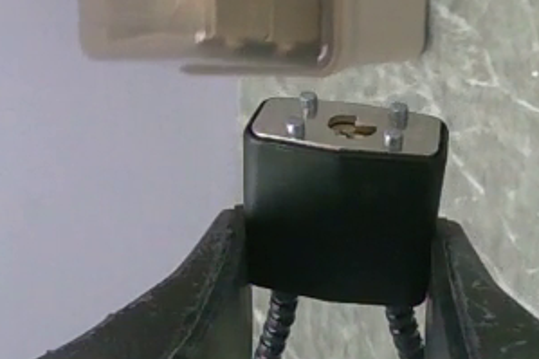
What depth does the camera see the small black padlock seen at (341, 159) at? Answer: roughly 124 mm
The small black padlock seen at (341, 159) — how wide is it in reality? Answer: roughly 32 mm
